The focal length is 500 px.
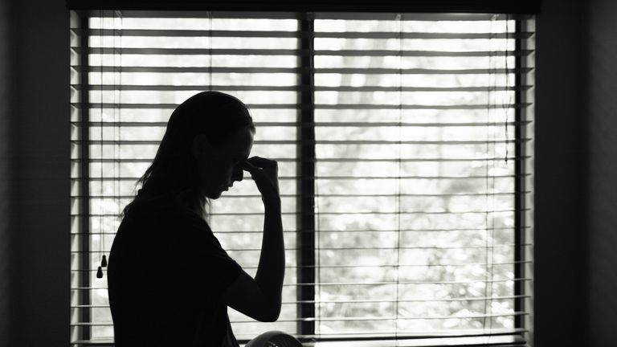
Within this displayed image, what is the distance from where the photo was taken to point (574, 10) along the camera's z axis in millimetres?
1901

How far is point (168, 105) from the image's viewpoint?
1797 millimetres

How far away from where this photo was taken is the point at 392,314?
1918 millimetres

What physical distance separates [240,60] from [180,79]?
23cm

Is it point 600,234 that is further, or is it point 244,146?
point 600,234

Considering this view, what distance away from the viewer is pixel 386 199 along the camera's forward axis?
1.96 meters

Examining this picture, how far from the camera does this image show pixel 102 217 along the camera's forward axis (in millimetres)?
1813

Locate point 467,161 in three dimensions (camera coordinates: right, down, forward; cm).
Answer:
(60, -4, 192)

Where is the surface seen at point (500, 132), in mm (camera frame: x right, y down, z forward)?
(737, -156, 1938)

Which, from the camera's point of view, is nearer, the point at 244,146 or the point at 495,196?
the point at 244,146

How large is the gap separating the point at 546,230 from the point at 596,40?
2.34ft

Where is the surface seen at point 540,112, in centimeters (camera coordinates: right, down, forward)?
(87, -23, 189)

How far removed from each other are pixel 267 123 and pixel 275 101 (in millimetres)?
127

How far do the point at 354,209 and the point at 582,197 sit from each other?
86 cm

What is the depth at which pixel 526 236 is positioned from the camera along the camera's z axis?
6.39 feet

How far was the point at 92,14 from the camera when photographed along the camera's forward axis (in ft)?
5.97

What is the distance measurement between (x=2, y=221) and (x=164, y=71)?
0.74 m

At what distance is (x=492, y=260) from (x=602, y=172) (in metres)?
0.50

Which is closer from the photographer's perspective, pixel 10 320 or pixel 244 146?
pixel 244 146

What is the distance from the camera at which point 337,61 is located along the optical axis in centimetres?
188

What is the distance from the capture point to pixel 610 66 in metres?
1.75
